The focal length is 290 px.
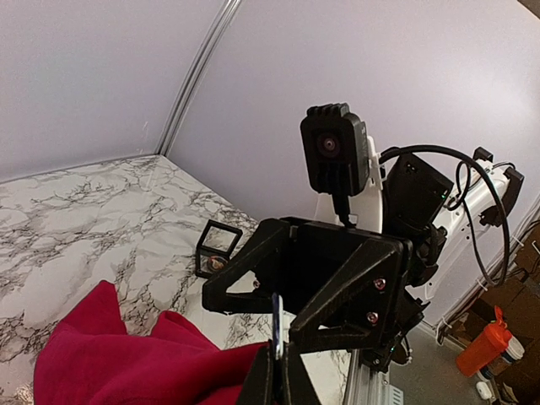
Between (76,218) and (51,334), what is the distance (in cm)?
24.1

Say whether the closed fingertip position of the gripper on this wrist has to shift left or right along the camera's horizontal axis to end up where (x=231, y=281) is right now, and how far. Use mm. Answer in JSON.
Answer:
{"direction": "left", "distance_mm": 25}

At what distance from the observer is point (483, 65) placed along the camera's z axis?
1.713 ft

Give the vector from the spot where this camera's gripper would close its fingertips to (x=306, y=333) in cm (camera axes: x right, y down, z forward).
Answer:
(1.2, 0.0, 2.0)

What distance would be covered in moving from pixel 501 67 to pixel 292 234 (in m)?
0.75

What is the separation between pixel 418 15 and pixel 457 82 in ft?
0.65

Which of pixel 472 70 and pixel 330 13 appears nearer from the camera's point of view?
pixel 472 70

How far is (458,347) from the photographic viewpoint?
686mm

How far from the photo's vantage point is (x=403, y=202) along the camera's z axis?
0.733 ft

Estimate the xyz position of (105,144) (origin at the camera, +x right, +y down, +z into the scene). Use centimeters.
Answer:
(-42.8, -16.1, 62.3)

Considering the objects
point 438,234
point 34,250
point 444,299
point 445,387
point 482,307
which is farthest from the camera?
point 482,307

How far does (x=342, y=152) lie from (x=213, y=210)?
57.4cm

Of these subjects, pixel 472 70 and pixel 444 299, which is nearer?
pixel 472 70

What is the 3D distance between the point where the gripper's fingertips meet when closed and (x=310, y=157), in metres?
0.12

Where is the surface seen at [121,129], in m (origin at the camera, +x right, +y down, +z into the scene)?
(-0.396, -0.203, 0.642)

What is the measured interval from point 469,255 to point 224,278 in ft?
2.50

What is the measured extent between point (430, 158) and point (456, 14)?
1.301 feet

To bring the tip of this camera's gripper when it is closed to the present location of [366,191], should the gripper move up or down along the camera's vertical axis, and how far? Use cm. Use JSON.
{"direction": "up", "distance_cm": 6.5}

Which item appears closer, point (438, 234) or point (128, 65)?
point (438, 234)

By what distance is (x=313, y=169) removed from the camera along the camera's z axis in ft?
0.59

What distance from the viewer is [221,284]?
145 millimetres

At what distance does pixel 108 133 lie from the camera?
24.02 inches

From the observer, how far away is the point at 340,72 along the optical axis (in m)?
0.65

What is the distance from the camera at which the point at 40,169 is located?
1.531 feet

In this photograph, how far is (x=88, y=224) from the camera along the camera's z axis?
16.85 inches

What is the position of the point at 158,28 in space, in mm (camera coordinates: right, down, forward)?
(-275, -424, 540)

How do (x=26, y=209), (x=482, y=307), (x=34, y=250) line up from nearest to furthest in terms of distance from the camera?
(x=34, y=250)
(x=26, y=209)
(x=482, y=307)
